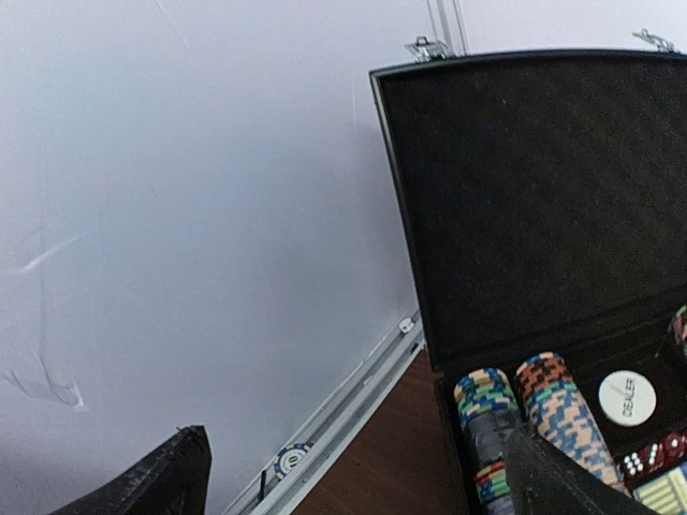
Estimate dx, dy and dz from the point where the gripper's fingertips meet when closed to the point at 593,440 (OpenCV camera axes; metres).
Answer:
(0.132, 0.044, 0.061)

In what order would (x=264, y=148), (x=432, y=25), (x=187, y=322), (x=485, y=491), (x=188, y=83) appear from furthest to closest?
(x=432, y=25), (x=264, y=148), (x=187, y=322), (x=188, y=83), (x=485, y=491)

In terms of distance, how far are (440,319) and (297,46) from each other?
228 millimetres

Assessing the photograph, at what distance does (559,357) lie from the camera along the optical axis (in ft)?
0.70

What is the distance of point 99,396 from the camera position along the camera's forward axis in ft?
0.55

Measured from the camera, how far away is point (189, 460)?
82 millimetres

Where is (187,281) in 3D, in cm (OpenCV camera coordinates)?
(-10.4, 0.9, 20.9)

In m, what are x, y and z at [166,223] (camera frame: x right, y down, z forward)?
(-0.110, -0.026, 0.193)

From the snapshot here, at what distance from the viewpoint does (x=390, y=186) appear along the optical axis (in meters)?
0.36

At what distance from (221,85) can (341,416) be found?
0.874ft

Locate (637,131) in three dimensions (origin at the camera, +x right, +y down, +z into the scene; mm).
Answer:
(215, -104, 202)

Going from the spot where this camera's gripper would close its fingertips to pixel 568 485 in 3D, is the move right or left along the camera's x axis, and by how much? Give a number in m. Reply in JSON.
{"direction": "right", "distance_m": 0.046}

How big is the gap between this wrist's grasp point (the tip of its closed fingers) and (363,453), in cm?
16.5

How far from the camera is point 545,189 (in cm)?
21.8

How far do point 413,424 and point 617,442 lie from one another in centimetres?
14.7

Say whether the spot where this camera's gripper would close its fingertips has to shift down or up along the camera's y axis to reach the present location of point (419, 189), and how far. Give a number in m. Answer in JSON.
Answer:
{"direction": "up", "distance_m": 0.102}

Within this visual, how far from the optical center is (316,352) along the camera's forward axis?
311mm

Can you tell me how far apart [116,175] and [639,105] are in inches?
14.08

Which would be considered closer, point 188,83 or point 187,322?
point 188,83

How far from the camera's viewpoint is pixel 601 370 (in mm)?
221

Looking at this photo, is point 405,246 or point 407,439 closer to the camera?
point 407,439

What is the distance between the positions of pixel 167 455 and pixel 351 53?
1.051 ft

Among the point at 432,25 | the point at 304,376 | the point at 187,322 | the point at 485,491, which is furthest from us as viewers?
the point at 432,25

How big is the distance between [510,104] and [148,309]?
262mm

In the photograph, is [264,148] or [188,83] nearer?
[188,83]

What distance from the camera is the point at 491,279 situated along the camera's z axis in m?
0.23

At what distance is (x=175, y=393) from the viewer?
0.686ft
